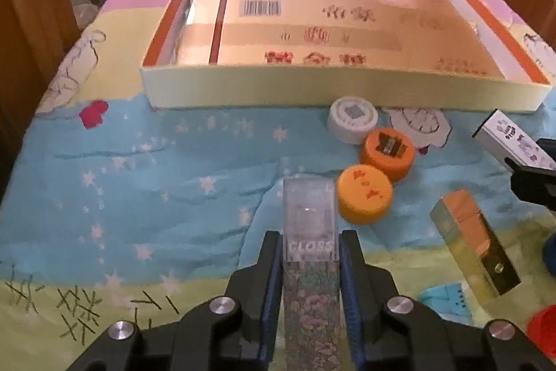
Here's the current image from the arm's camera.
Q1. To push the cartoon-print cloth at x=131, y=210 off the nearer of the photo's left and right edges, which side of it do I poke, right or left?
A1. Right.

Q2. If a grasp were aimed at the exact centre of this view, on which side of the gripper would the cartoon-print cloth at x=131, y=210 be, left or right?
A2. Left.

